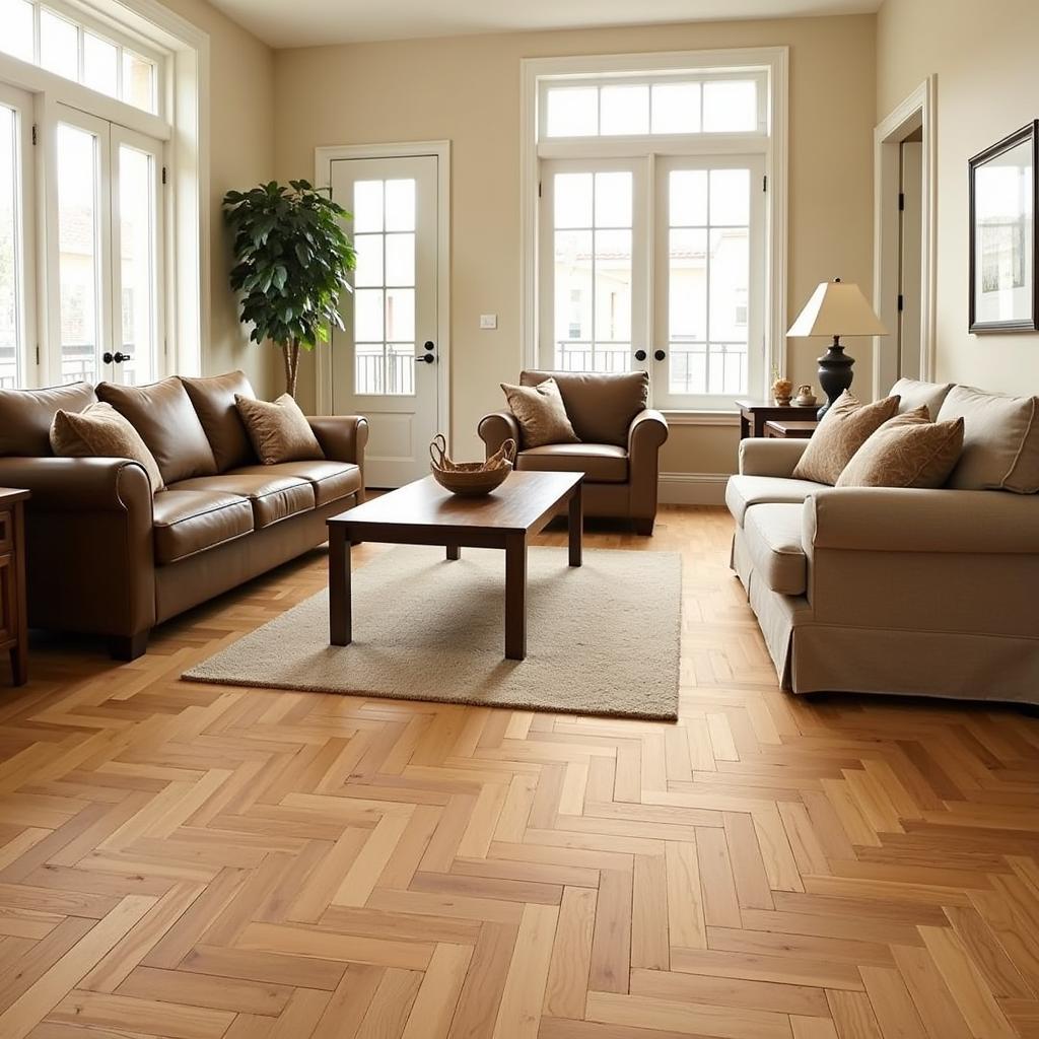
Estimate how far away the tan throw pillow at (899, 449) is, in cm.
307.8
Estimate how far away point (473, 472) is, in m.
4.008
